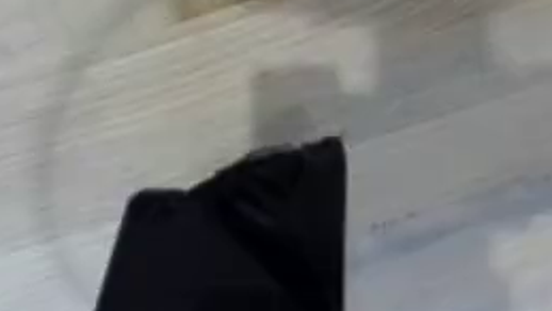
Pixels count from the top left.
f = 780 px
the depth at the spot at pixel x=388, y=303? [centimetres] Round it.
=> 43cm
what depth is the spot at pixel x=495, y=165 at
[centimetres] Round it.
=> 42cm
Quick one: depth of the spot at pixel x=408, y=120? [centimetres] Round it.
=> 42cm
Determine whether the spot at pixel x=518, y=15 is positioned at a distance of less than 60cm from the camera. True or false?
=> true
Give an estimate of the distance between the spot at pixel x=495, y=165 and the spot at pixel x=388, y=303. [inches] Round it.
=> 4in
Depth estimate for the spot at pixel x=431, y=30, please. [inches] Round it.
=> 16in
